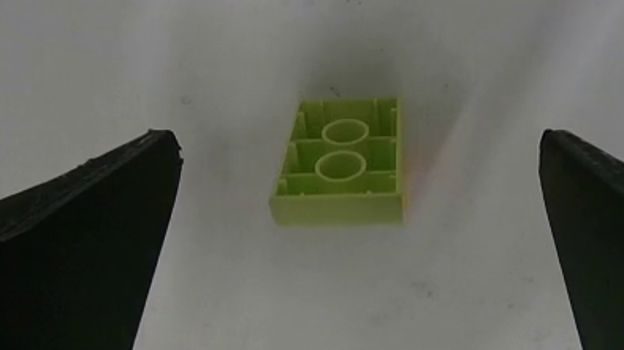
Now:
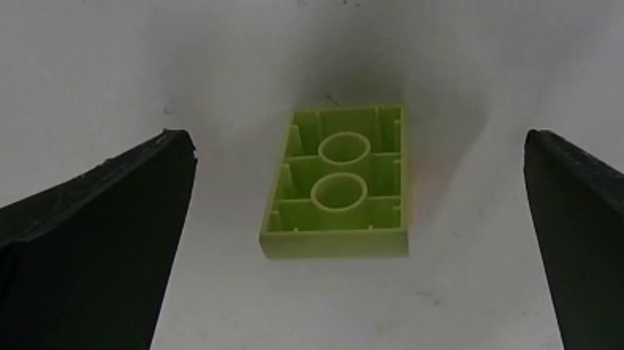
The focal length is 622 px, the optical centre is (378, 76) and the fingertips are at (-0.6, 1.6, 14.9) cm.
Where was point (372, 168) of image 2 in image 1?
[370, 148]
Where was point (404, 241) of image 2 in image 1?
[399, 209]
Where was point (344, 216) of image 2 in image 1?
[345, 184]
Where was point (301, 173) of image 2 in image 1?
[306, 153]
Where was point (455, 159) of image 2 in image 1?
[446, 147]
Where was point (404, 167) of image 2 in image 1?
[399, 148]
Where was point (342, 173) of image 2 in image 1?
[344, 151]
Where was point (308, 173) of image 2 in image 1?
[311, 153]
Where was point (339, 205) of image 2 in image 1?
[341, 176]
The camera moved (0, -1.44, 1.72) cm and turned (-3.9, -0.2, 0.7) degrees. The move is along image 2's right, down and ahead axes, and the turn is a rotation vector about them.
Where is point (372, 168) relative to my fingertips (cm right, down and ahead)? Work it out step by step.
In image 1: (370, 148)
Lens distortion: small
Corrected for the turn = (370, 148) rotated by (3.9, 0.2, -0.7) degrees = (373, 105)
Shift in y = 105 - 168 = -63 px
Pixels from centre = 105 - 76 = 29 px
Depth = (focal length · move down - pixels from centre · move ahead) / shift = (622 · (-1.44) - 29 · 1.72) / (-63) = (-895.68 - 49.88) / (-63) = -945.56 / (-63) = 15.0 cm
Right of the camera = (x - centre x) · depth / focal length = (372 - 378) · 15.0 / 622 = -0.1 cm
Down from the camera = (y - centre y) · depth / focal length = (168 - 76) · 15.0 / 622 = 2.2 cm
Offset = (right, down, depth) - fingertips = (-0.1, 2.2, 15.0) - (-0.6, 1.6, 14.9) = (0.5, 0.6, 0.1) cm
Between the fingers? yes
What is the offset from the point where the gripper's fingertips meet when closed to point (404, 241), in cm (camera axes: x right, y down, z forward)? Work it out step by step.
In image 1: (399, 209)
Lens distortion: small
Corrected for the turn = (399, 209) rotated by (3.9, 0.2, -0.7) degrees = (402, 165)
Shift in y = 165 - 241 = -76 px
Pixels from centre = 165 - 76 = 89 px
Depth = (focal length · move down - pixels from centre · move ahead) / shift = (622 · (-1.44) - 89 · 1.72) / (-76) = (-895.68 - 153.08) / (-76) = -1048.76 / (-76) = 13.8 cm
Right of the camera = (x - centre x) · depth / focal length = (404 - 378) · 13.8 / 622 = 0.6 cm
Down from the camera = (y - centre y) · depth / focal length = (241 - 76) · 13.8 / 622 = 3.7 cm
Offset = (right, down, depth) - fingertips = (0.6, 3.7, 13.8) - (-0.6, 1.6, 14.9) = (1.2, 2.1, -1.1) cm
Between the fingers? yes
